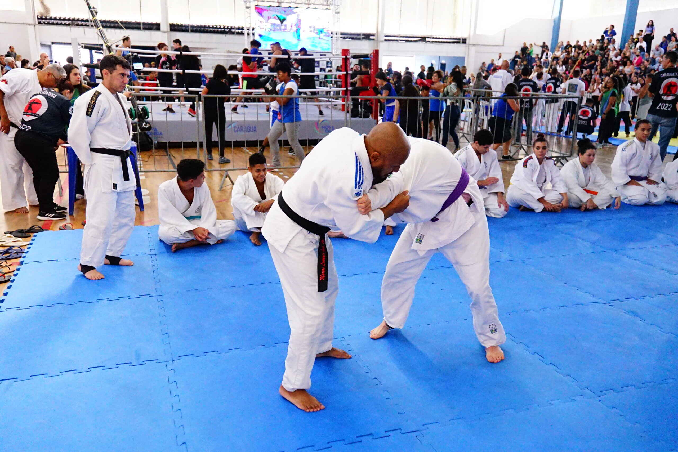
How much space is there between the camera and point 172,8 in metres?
19.6

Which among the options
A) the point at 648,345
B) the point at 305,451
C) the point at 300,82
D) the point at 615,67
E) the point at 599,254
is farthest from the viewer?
the point at 615,67

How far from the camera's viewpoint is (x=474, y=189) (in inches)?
112

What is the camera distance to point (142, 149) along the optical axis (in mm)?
9078

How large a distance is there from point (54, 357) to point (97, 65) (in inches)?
183

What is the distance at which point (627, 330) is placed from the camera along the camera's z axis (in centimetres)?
324

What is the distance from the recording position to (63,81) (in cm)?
527

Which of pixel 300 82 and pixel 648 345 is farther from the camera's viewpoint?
pixel 300 82

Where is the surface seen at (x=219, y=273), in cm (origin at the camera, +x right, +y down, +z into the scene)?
(-95, 37, 402)

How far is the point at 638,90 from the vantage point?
487 inches

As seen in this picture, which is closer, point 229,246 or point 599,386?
point 599,386

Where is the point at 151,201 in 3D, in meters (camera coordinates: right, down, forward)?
(-2.18, -0.28, 5.89)

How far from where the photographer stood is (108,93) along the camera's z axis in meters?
3.53

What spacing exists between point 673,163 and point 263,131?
673 centimetres

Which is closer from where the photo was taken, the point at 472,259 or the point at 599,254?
the point at 472,259

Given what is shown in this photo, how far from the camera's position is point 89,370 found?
8.77ft

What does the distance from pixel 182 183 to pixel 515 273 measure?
2.92 meters

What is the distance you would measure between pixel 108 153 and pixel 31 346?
140cm

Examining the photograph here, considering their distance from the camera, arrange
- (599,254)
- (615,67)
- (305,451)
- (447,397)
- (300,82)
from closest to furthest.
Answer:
(305,451)
(447,397)
(599,254)
(300,82)
(615,67)

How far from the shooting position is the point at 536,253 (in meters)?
4.61

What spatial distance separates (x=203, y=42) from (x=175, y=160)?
43.9 feet

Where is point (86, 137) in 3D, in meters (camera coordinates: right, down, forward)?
(-1.72, -0.61, 3.45)

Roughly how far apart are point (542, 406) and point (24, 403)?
2489 millimetres
